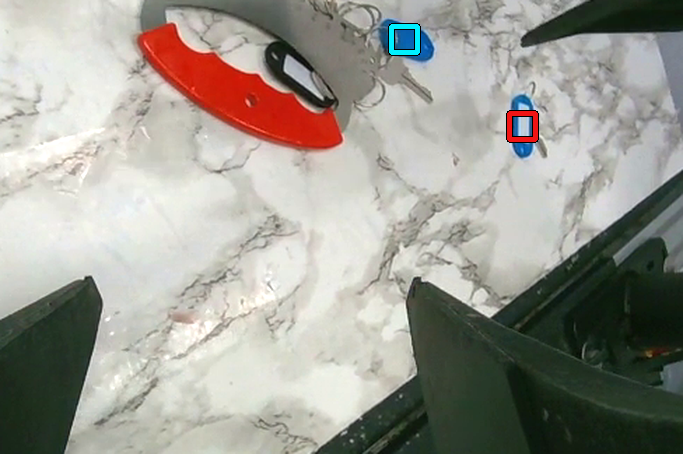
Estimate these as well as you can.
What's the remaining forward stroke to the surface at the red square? 24.3 cm
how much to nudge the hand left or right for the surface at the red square right by 19.5 cm
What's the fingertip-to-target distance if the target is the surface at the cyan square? 25.3 cm
